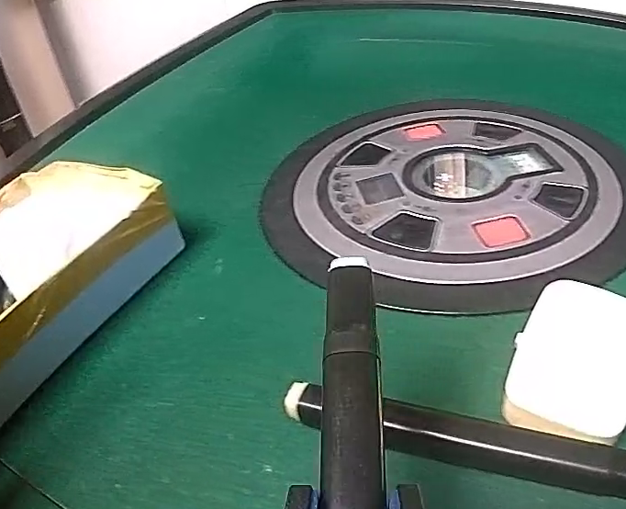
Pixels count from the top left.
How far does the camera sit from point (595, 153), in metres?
The camera is 0.325m from point (595, 153).
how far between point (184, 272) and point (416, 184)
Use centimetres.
Roughly 14.0cm in a straight line.
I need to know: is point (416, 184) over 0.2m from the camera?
yes
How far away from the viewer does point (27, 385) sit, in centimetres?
Depth: 24.0cm.
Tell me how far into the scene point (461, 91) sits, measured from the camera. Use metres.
Point (461, 91) sits about 0.425m away.
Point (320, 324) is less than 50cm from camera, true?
yes
